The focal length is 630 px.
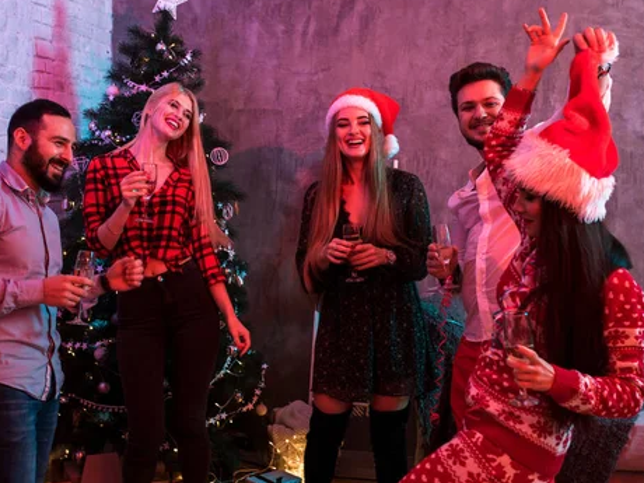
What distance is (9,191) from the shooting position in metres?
2.03

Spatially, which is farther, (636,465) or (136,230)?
(636,465)

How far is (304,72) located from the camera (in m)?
3.98

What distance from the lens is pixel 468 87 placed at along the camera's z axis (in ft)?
7.57

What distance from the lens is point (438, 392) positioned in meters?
2.61

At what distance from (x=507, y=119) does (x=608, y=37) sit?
0.32m

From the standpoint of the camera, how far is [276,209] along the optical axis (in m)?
4.06

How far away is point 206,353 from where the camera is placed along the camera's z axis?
8.14 ft

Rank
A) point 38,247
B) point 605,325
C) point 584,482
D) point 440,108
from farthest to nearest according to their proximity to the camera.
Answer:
1. point 440,108
2. point 584,482
3. point 38,247
4. point 605,325

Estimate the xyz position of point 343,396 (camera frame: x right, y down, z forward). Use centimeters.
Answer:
(9, 62, 251)

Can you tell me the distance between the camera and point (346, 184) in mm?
2711

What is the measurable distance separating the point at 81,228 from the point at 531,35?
228 cm

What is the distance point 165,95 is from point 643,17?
2816 millimetres

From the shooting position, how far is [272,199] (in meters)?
4.06

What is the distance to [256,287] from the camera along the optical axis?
13.4 feet

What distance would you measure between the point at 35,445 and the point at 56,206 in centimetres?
194

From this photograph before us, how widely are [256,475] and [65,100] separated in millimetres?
2302

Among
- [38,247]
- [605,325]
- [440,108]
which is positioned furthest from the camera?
[440,108]

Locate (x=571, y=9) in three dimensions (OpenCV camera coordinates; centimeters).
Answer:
(147, -137, 369)

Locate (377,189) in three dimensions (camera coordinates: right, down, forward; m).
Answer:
(0.23, -0.21, 2.61)

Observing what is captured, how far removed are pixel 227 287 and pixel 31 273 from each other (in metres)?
1.26

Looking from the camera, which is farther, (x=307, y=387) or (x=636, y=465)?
(x=307, y=387)
